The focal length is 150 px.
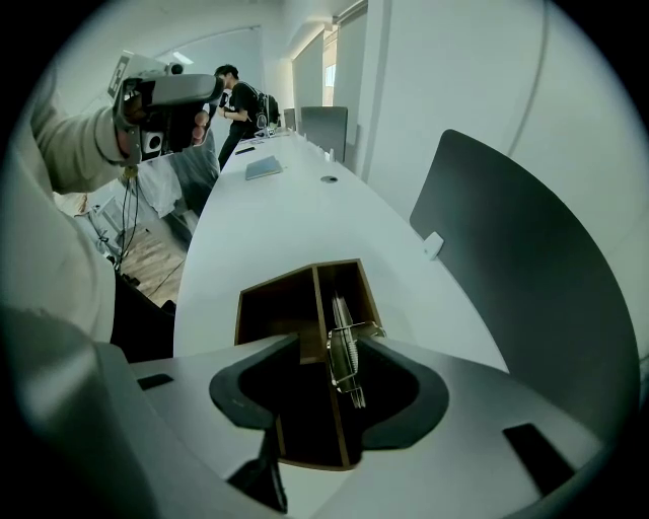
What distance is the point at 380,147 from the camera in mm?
493

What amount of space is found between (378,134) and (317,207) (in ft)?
1.32

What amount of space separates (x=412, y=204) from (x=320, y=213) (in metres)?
0.31

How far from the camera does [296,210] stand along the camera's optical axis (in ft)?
1.35

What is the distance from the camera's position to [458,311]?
23.6 cm

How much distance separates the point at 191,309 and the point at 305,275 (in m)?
0.26

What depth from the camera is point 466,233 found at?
0.734ft

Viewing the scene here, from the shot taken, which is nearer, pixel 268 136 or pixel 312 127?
pixel 312 127

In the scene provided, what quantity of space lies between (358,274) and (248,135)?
71.40 inches

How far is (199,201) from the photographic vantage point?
59.5cm

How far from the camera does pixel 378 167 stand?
550 millimetres

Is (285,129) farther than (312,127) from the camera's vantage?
Yes

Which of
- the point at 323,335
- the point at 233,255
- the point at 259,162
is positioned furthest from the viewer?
the point at 259,162

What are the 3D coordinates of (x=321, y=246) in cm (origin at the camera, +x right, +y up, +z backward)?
(-1.0, 2.6, -33.0)

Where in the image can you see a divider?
(322, 295)

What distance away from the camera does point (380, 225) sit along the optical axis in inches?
14.90

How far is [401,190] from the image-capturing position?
19.11 inches

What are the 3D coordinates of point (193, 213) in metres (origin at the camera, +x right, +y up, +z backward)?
(-0.668, 0.228, -0.607)
